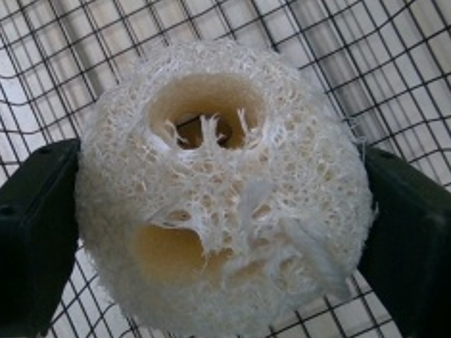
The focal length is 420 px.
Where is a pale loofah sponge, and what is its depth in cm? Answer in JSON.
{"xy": [223, 198], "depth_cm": 7.0}
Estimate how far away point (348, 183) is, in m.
0.071
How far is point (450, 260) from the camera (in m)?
0.064
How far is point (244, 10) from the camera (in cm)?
17.3
